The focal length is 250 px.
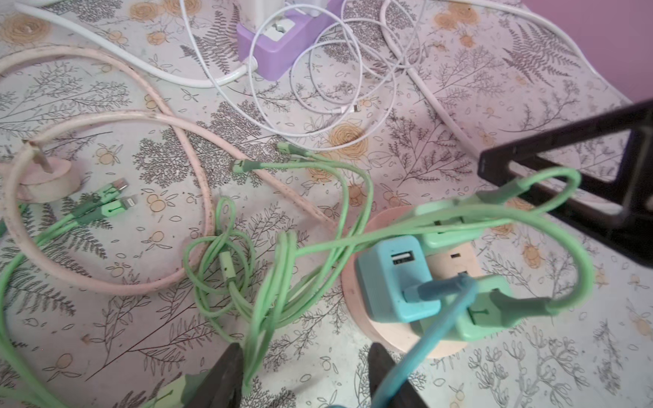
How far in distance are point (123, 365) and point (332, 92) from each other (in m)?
0.276

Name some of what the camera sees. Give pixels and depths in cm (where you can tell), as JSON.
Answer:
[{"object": "pink cord", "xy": [112, 119]}, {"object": "green cables", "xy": [288, 280]}, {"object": "purple power strip", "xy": [284, 46], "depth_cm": 24.1}, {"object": "blue cable", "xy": [418, 350]}]

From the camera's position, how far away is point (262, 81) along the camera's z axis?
0.257m

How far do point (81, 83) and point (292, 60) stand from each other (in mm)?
198

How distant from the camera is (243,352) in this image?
92mm

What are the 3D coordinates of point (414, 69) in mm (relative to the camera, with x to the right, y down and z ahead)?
(101, -146, 308)

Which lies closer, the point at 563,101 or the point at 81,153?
the point at 81,153

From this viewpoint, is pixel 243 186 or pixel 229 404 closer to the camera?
pixel 229 404

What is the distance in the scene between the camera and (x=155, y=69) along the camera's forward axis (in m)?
0.229

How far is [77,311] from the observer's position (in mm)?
156

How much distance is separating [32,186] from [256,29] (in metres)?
0.206

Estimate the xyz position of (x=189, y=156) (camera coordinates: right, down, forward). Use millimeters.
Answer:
(-115, -37, 203)

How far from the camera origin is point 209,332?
0.553 feet

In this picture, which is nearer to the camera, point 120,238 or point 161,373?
point 161,373

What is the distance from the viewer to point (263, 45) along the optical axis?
23.3 centimetres

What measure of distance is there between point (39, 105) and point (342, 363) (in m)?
0.320

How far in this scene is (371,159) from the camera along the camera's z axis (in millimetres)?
249

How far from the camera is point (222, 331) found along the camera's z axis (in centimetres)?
16.8
